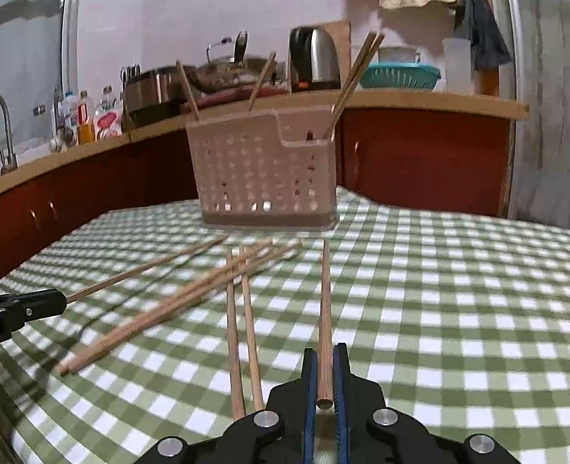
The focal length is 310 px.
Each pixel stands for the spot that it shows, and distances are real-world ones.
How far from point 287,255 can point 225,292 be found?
0.08 meters

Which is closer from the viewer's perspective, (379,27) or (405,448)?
(405,448)

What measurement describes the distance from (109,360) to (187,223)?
0.971 ft

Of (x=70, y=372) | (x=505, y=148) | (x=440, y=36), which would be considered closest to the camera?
(x=70, y=372)

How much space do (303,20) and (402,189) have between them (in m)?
0.94

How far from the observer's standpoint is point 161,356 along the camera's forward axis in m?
0.19

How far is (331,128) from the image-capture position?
342 millimetres

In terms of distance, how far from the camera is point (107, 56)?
51.07 inches

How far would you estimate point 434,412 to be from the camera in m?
0.12

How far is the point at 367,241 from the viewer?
33.0 centimetres

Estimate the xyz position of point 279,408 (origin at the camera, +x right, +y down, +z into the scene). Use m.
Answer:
(-0.003, 0.049, 0.077)

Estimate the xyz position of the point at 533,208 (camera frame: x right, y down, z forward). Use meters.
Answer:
(1.191, -0.167, 1.160)

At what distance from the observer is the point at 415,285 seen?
238mm

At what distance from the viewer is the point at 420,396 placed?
136 mm

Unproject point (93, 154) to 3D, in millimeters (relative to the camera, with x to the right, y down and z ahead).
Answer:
(-598, -263, 819)

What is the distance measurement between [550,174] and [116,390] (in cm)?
168.2

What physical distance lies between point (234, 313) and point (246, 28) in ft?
4.65

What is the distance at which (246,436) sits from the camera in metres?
0.06

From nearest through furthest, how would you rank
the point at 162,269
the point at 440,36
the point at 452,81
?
the point at 162,269, the point at 452,81, the point at 440,36

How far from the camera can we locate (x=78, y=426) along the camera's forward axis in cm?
13.4

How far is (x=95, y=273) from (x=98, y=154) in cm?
69.8

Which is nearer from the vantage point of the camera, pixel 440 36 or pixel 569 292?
pixel 569 292

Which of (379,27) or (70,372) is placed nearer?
(70,372)
